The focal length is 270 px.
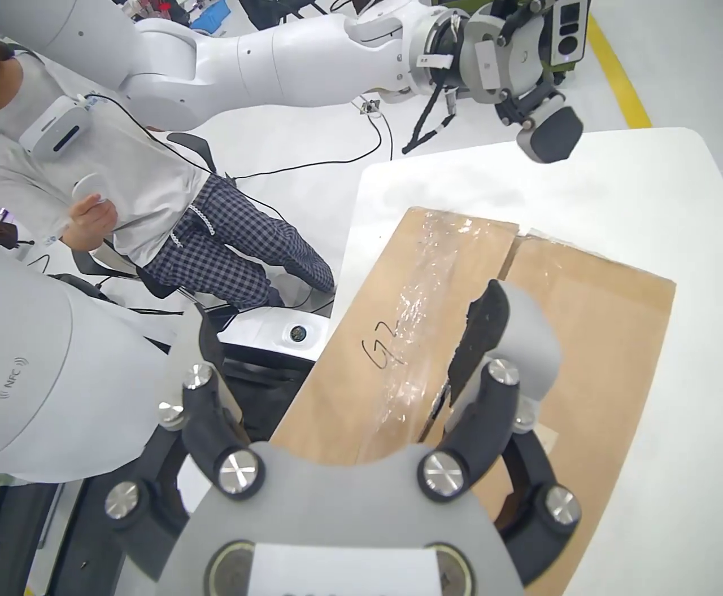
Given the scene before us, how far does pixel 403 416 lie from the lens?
0.713 ft

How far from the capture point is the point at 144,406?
0.361 metres

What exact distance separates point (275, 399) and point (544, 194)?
793mm

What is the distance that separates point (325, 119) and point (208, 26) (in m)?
3.088

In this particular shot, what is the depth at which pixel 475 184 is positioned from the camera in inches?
18.50

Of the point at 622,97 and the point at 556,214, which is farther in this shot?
the point at 622,97

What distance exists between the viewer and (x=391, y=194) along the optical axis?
1.744ft

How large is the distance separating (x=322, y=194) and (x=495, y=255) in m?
1.331

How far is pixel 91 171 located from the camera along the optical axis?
607mm

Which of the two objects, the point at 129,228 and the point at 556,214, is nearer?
the point at 556,214

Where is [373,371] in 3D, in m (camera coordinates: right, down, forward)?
(0.021, 0.075, 0.244)

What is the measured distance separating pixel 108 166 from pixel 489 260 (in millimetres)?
863

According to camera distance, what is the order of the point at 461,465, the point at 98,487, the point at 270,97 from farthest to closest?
1. the point at 98,487
2. the point at 270,97
3. the point at 461,465

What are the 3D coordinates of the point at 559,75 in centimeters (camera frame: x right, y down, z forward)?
(109.8, -111.3, 126.8)

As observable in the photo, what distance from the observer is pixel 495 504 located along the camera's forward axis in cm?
17.0

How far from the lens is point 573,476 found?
0.161 meters

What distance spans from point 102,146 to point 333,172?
107.3cm

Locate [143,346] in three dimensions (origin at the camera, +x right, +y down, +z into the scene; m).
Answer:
(-0.283, 0.079, 0.360)

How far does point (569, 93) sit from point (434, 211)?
171.0 cm

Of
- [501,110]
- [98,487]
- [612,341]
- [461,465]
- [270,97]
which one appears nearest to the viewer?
[461,465]

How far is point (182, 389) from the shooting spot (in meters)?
0.076

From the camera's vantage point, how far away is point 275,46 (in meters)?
0.266

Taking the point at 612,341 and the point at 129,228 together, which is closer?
the point at 612,341
